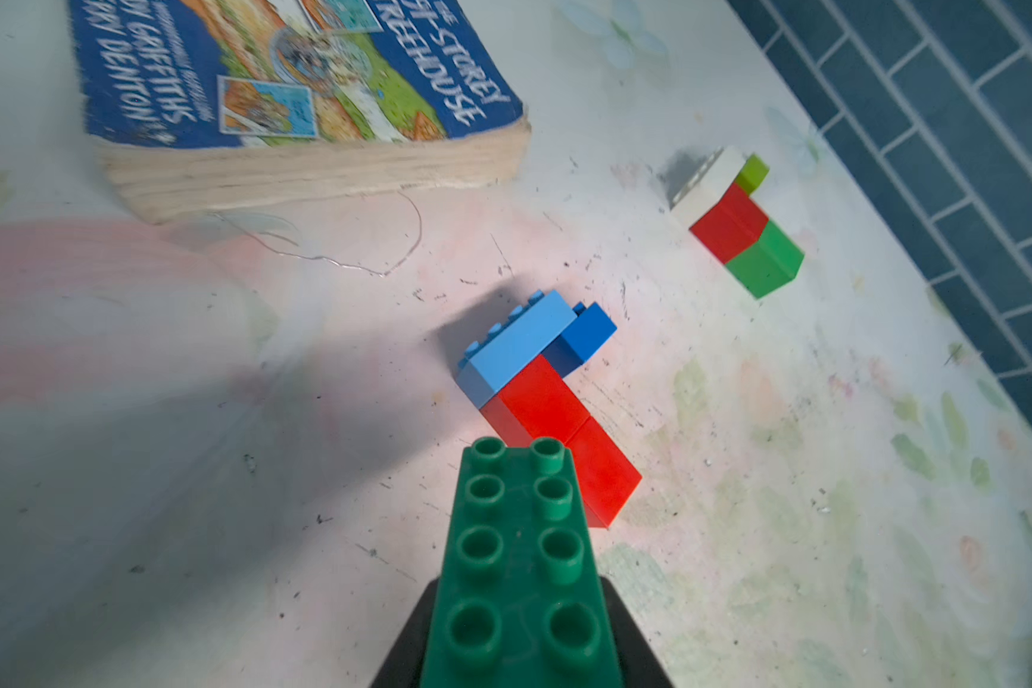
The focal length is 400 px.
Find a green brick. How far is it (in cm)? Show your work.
Pixel: (767, 264)
Opposite edges: (751, 246), (786, 282)
Apparent size = sqrt((786 - 751)^2 + (282 - 246)^2) = 50 px
Real size ≈ 3.7 cm
Distance from the camera = focal length * real size / apparent size = 400 * 3.7 / 50 = 29.6 cm
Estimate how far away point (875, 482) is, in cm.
30.1
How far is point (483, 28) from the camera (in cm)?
30.4
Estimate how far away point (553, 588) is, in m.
0.072
